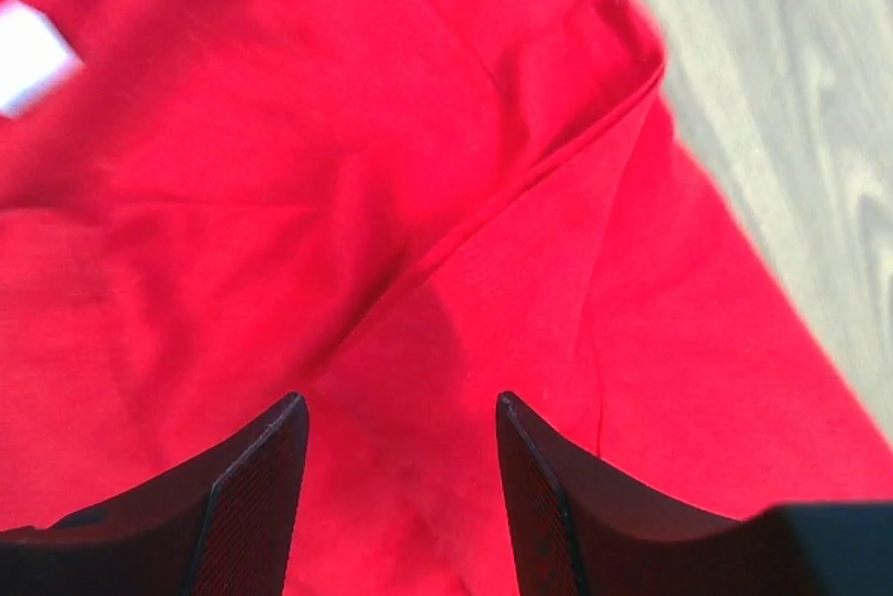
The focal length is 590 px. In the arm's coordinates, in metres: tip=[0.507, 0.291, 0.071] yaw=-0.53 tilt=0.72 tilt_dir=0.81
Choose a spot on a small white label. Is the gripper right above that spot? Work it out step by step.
Small white label: at (8, 59)
Spot straight below the gripper: (381, 373)
Error right in the image ~ -0.096 m
Error up in the image ~ 0.089 m
Image right, in the arm's axes = (cos(yaw), sin(yaw)) = (cos(-0.53), sin(-0.53)) = (0.863, -0.506)
Image up, in the arm's axes = (-sin(yaw), cos(yaw)) = (0.506, 0.863)
Move = error right * image right + error up * image up = -0.096 * (0.863, -0.506) + 0.089 * (0.506, 0.863) = (-0.038, 0.125) m
New position = tip + move = (0.507, 0.291) + (-0.038, 0.125) = (0.469, 0.416) m
Length of the move = sqrt((-0.038)**2 + 0.125**2) = 0.131 m
Lined up (within 0.02 m)? 0.131 >= 0.02, so no
